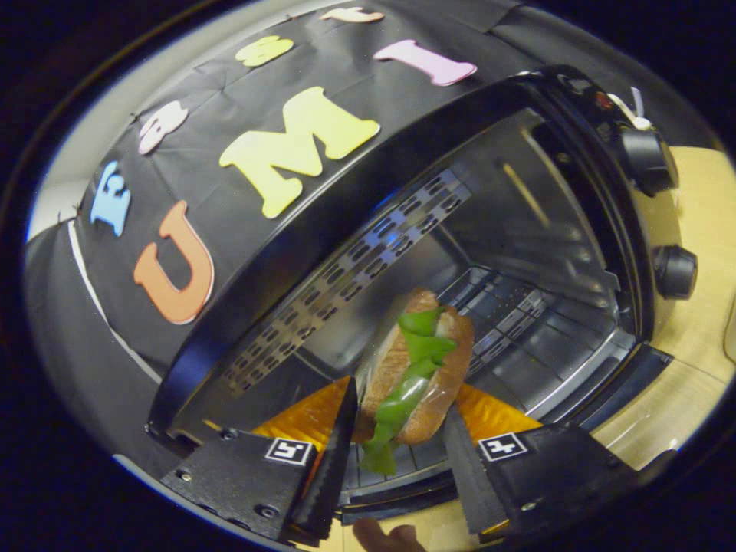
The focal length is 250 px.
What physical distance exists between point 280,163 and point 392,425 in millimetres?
584

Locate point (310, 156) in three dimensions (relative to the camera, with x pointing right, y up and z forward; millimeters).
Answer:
(-132, 305, 487)

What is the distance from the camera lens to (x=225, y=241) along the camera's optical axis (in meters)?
0.502

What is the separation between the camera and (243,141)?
1.570 feet

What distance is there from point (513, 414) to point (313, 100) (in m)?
0.720

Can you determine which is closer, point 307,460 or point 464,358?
point 307,460

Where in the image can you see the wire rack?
(527, 322)

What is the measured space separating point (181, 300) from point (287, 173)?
1.502 ft

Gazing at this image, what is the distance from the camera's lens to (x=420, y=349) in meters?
0.098

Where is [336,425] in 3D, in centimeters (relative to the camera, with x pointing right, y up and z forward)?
(-1.4, -6.9, 8.3)

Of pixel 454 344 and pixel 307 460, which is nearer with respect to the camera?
pixel 307 460

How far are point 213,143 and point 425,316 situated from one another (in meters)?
0.726

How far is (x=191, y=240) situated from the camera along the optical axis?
50.3 cm

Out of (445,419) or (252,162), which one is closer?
(445,419)

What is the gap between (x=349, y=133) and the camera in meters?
0.476

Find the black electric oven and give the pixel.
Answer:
[350, 207]

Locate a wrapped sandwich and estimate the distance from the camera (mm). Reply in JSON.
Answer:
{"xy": [425, 360], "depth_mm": 96}

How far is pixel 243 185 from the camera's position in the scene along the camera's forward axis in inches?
19.42

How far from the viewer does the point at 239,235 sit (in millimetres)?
501

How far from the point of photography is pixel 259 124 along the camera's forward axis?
472mm
